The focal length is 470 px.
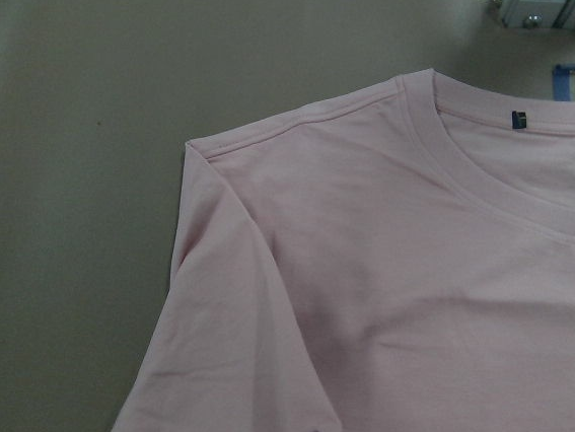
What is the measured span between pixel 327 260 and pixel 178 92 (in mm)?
145

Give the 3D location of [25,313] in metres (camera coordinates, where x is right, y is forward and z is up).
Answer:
(-0.137, 0.246, -0.051)

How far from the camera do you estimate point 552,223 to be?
0.250 m

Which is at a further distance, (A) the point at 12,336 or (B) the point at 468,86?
(B) the point at 468,86

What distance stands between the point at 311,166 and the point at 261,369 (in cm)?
11.5

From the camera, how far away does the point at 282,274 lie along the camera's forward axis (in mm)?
246

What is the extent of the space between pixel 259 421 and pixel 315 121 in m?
0.169

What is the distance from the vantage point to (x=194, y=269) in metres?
0.249

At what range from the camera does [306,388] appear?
215 mm

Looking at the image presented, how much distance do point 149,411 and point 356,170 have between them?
0.165m

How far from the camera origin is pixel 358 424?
8.43 inches

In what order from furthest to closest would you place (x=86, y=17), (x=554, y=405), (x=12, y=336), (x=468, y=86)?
(x=86, y=17) → (x=468, y=86) → (x=12, y=336) → (x=554, y=405)

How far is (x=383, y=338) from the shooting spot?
23.0 centimetres

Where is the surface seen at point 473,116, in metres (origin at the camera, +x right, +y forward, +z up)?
(0.110, 0.280, 0.059)

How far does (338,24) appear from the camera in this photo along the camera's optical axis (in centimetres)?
31.6

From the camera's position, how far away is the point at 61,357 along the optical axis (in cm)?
23.5

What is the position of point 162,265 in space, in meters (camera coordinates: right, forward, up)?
(-0.067, 0.253, -0.026)

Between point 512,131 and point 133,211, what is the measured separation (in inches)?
8.78

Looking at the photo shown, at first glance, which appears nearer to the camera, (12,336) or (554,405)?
(554,405)

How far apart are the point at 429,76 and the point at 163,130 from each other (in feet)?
0.547

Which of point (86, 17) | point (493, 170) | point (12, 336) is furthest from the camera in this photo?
point (86, 17)

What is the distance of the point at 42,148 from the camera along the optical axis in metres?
0.288

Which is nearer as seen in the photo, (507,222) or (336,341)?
(336,341)
